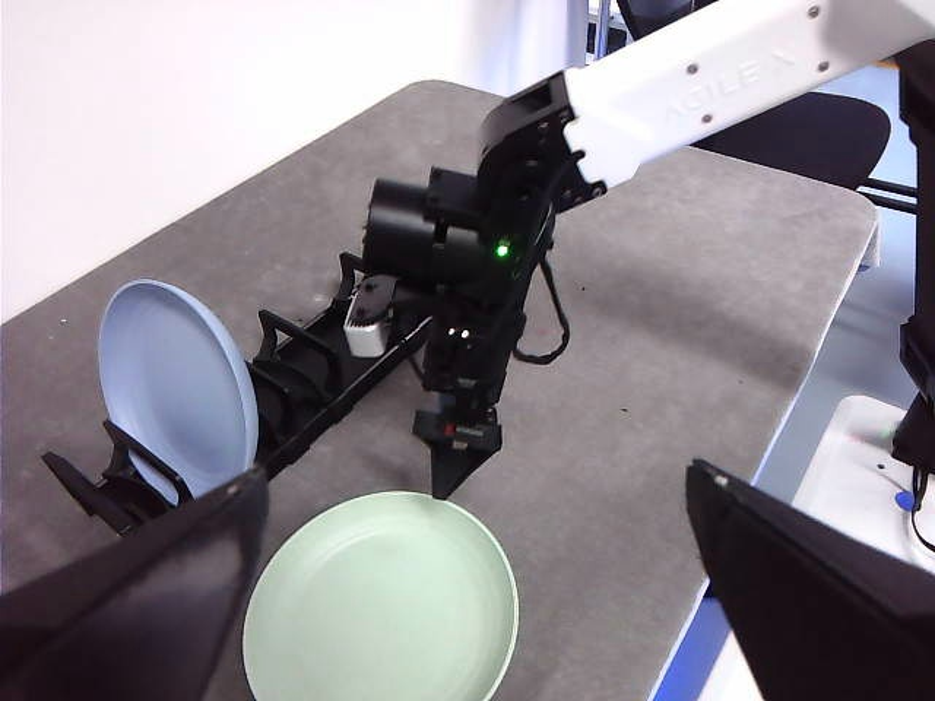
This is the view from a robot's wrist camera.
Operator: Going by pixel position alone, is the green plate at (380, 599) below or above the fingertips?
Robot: below
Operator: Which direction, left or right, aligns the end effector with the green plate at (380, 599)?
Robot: left
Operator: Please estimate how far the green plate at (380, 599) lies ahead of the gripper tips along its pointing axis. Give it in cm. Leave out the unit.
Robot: 30.2
